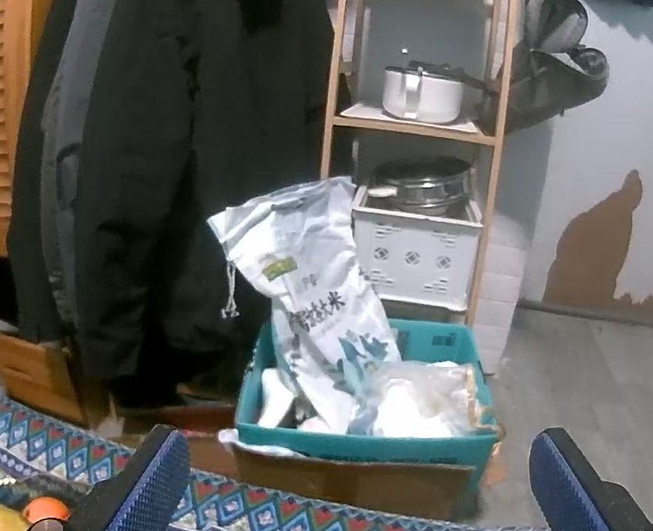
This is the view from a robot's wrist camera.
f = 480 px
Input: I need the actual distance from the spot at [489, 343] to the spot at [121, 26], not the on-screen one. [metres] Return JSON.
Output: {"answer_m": 1.131}
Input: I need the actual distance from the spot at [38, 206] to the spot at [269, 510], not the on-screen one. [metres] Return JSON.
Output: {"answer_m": 0.587}
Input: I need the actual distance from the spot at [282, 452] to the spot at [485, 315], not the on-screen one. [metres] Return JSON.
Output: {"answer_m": 0.785}
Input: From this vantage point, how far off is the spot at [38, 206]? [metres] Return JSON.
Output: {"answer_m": 0.681}
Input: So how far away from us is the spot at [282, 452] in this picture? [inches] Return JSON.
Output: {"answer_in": 23.6}
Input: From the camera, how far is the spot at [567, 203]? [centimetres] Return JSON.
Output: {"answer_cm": 150.7}
